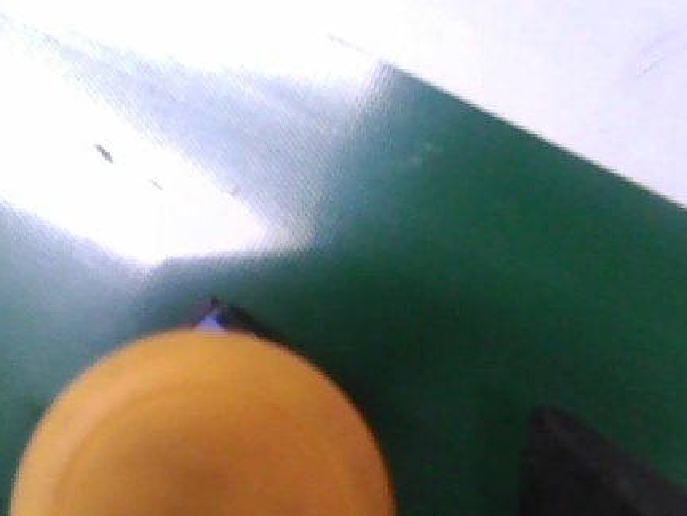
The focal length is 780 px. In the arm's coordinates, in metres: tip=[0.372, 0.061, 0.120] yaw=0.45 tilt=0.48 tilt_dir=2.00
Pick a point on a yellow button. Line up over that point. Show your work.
Yellow button: pixel (202, 497)
Where the gripper would land: (269, 477)
Error right in the image ≈ -0.008 m
Error up in the image ≈ 0.002 m
Image right, in the arm's axes = (cos(yaw), sin(yaw)) = (cos(0.45), sin(0.45)) = (0.900, 0.435)
Image up, in the arm's axes = (-sin(yaw), cos(yaw)) = (-0.435, 0.900)
Move = error right · image right + error up · image up = -0.008 · (0.900, 0.435) + 0.002 · (-0.435, 0.900) = (-0.008, -0.002) m
Goal = tip + move = (0.372, 0.061) + (-0.008, -0.002) = (0.364, 0.059) m
Length of the move = √((-0.008)² + (-0.002)²) = 0.008 m
Lined up before moving (within 0.02 m)? 0.008 < 0.02, so yes
